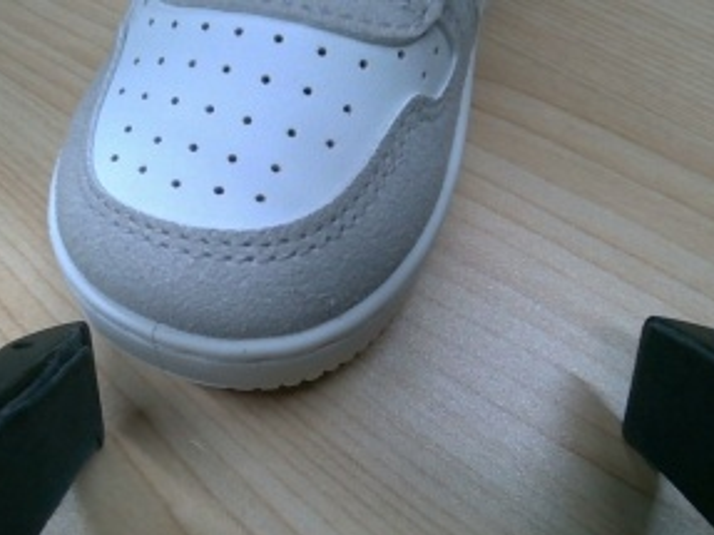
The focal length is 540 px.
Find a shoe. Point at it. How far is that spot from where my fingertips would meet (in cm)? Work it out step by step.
Where the fingertips would meet: pixel (357, 339), depth ~ 11.2 cm
Shoe: pixel (262, 153), depth ~ 8.4 cm
Forward = object depth - fingertip depth = 8.4 - 11.2 = -2.8 cm
Right of the fingertips ~ -1.7 cm
Down from the fingertips ~ -3.1 cm
Straight-line distance = sqrt(forward**2 + right**2 + down**2) = sqrt((-2.8)**2 + (-1.7)**2 + (-3.1)**2) = 4.5 cm
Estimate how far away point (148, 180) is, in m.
0.084
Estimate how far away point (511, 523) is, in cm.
9.6
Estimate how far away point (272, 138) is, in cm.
8.5
